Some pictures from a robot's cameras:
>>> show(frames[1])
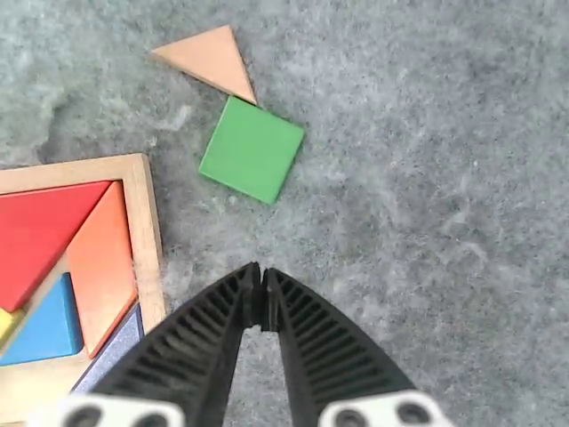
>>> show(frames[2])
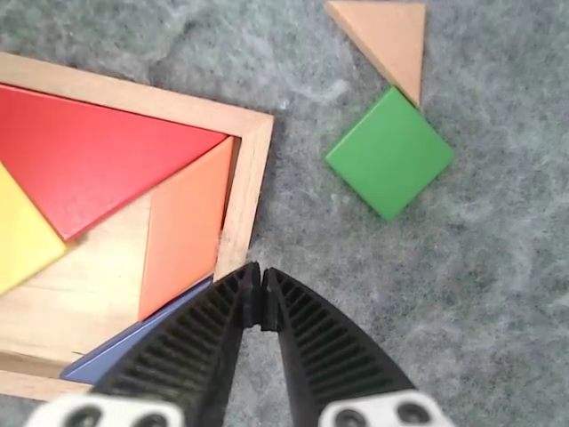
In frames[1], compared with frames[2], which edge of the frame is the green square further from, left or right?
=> right
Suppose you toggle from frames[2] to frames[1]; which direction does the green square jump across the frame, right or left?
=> left
